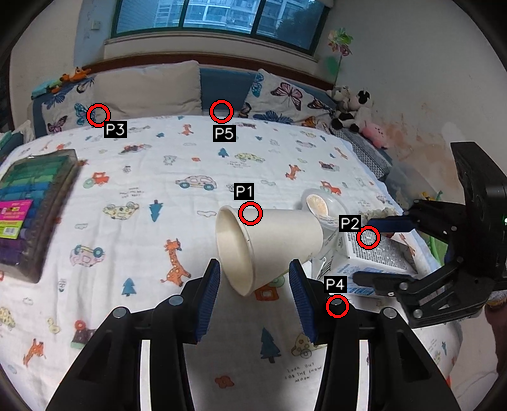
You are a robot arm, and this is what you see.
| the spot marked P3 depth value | 66.5 cm |
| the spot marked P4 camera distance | 7.2 cm |
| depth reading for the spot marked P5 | 103.0 cm |
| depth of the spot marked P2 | 16.1 cm |
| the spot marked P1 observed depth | 15.2 cm |
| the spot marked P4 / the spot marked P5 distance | 118.1 cm |
